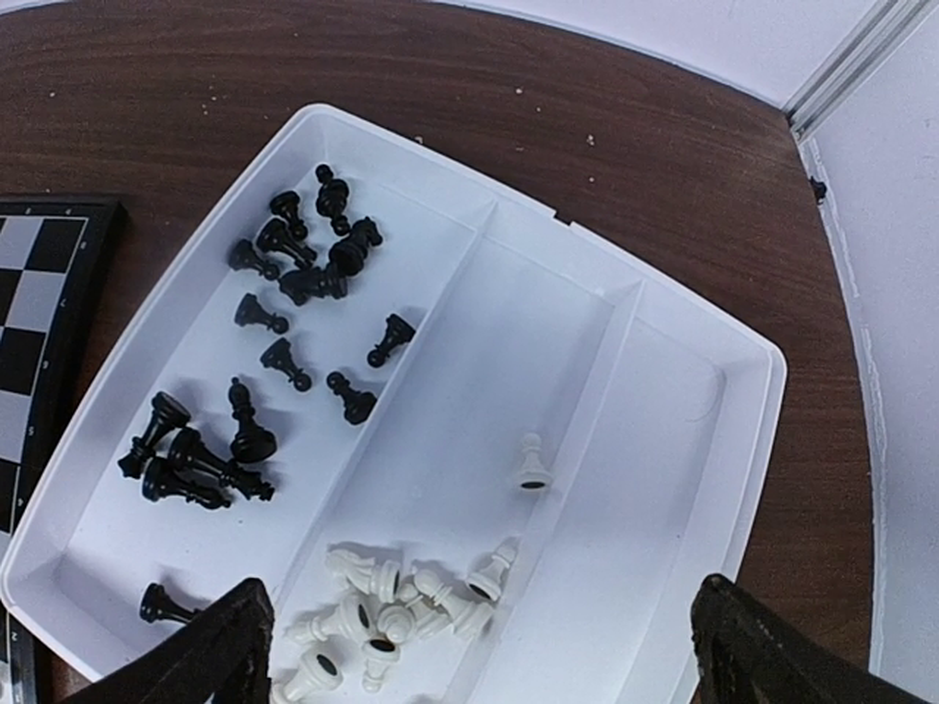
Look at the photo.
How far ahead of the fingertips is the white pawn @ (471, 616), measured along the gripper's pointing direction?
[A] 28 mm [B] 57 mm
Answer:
B
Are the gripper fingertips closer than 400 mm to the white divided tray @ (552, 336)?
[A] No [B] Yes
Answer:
B
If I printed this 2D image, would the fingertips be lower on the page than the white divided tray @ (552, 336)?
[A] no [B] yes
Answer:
B
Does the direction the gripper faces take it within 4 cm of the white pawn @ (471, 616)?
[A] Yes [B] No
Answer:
B
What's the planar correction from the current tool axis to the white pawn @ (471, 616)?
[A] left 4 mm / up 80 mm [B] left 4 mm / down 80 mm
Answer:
B
